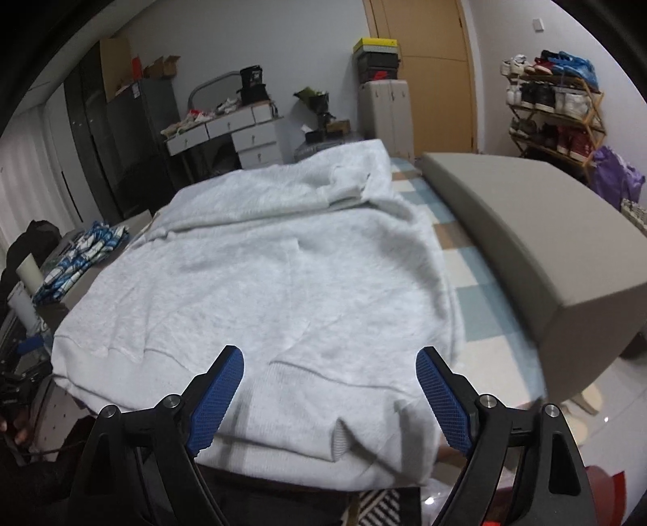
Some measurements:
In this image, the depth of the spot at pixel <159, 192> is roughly 1.768 m.
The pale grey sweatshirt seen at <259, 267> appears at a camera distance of 0.282 m.
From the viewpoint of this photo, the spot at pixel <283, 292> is 0.246 m away.
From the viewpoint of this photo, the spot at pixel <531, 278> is 0.166 m away.
